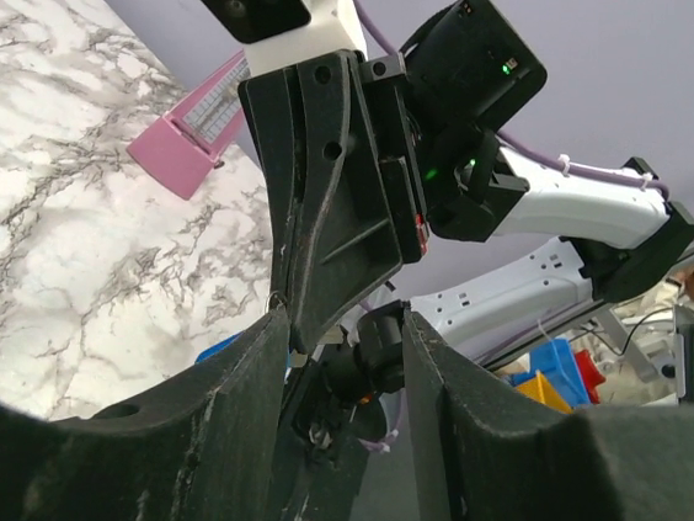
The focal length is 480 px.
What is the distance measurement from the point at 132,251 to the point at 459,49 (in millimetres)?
395

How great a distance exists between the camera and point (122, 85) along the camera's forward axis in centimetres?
65.4

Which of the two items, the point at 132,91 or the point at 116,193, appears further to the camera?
the point at 132,91

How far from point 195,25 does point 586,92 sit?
0.601 m

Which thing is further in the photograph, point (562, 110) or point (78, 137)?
point (562, 110)

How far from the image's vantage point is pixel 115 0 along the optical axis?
2.493 feet

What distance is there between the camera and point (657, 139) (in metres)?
0.682

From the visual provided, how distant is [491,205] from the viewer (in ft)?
1.086

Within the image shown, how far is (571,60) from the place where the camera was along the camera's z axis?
666 mm

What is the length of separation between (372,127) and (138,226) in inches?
15.53

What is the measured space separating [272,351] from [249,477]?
0.031m

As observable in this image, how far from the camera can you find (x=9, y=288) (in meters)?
0.398

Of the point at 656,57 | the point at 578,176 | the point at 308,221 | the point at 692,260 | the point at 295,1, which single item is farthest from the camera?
the point at 692,260

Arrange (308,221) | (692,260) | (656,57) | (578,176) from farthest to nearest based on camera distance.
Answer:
(692,260), (656,57), (578,176), (308,221)

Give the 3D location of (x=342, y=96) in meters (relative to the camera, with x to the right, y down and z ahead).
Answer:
(-0.002, -0.067, 0.198)

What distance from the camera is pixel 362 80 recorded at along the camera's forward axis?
8.44 inches

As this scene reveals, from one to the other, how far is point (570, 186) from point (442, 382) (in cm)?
33.9

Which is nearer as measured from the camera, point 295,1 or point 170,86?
point 295,1

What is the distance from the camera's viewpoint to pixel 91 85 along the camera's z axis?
23.94 inches

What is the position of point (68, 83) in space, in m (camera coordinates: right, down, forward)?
(-0.330, -0.210, 0.580)

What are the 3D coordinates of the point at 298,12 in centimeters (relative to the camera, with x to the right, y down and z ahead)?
(-2.2, -11.1, 21.6)

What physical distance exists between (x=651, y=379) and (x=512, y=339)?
24.1 cm

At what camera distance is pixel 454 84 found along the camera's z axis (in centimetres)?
26.6
